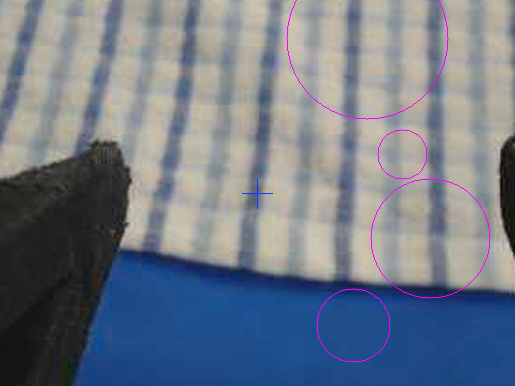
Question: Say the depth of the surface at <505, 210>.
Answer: approximately 16.3cm

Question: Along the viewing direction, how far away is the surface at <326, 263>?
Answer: approximately 32.9cm

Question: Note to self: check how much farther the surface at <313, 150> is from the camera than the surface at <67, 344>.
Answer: approximately 20.2cm

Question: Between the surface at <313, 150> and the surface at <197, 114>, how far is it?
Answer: approximately 3.7cm

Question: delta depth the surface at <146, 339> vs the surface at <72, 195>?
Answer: approximately 17.6cm

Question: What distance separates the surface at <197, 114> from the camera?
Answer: approximately 35.4cm

